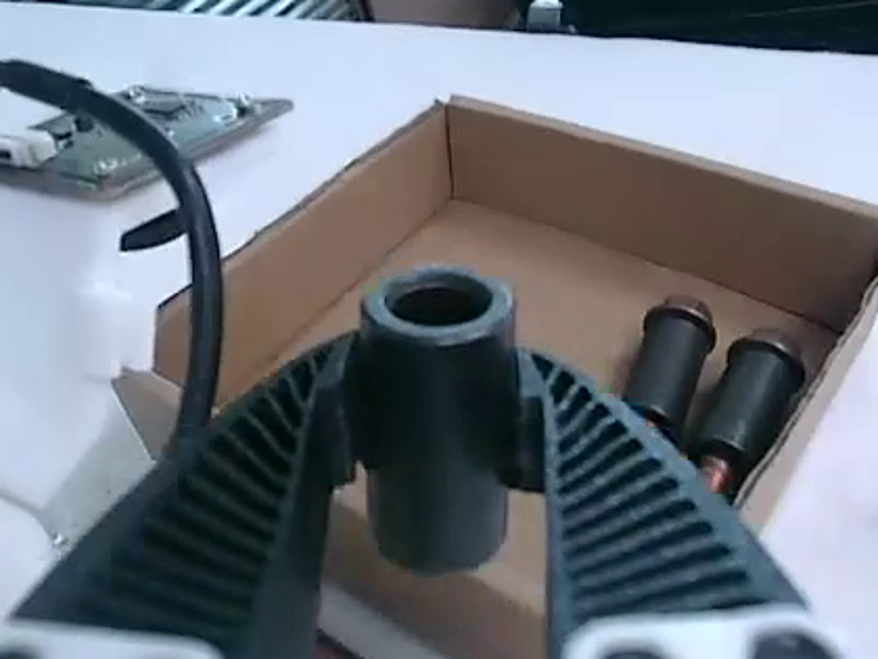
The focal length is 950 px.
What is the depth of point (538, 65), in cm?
49.5
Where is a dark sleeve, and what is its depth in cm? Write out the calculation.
Position in the image: (435, 434)
Edge pixels: (411, 270), (477, 568)
Size in the image = √((477 - 411)² + (568 - 270)²) = 305 px
Real size ≈ 4.1 cm
Distance from the camera = focal length · real size / size in the image = 950 · 4.1 / 305 = 12.8 cm
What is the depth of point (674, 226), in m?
0.317
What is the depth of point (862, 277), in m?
0.282
